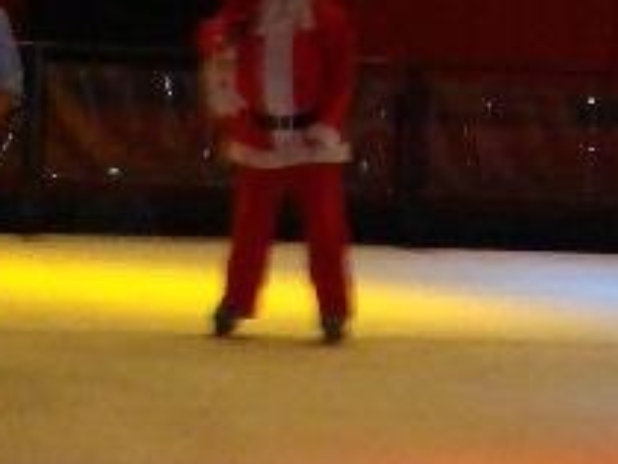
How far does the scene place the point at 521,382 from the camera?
10167 mm

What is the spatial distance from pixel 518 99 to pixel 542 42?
16.4ft

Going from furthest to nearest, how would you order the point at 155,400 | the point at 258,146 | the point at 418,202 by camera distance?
1. the point at 418,202
2. the point at 258,146
3. the point at 155,400

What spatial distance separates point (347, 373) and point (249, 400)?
2.91 ft

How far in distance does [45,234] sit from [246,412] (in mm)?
6987

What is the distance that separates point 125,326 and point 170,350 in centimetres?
79

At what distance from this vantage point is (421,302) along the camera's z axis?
13011 millimetres

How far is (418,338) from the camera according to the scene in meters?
11.4

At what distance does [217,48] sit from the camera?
11.1m

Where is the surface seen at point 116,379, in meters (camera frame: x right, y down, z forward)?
(-0.73, 0.56, 9.67)

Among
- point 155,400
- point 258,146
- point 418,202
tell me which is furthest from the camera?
point 418,202

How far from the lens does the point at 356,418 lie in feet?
29.6

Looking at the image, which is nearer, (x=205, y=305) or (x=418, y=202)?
(x=205, y=305)

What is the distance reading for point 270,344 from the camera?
1094 centimetres

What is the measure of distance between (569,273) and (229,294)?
4627 mm

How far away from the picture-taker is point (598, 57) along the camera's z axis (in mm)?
21600

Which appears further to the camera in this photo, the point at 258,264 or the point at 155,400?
the point at 258,264

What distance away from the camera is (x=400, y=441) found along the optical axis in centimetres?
858

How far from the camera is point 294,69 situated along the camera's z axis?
10932 millimetres

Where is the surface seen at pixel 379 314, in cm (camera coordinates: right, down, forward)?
(35, 40, 1234)

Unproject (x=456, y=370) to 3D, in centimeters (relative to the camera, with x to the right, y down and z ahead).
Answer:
(61, 57, 1040)

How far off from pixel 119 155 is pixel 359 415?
23.6 feet
